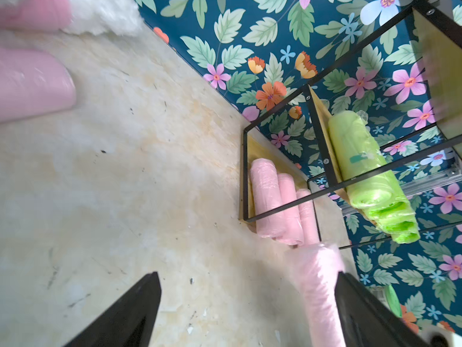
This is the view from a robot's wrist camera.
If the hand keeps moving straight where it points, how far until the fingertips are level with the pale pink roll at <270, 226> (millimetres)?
197
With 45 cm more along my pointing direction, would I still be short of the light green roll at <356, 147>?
No
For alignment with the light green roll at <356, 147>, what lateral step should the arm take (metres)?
right by 0.14
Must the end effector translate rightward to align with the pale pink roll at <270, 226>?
Yes
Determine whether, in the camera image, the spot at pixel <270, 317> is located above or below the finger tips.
Below
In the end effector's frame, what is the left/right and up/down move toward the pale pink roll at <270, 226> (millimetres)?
right by 31, down by 141
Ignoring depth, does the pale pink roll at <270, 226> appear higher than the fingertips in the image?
Yes
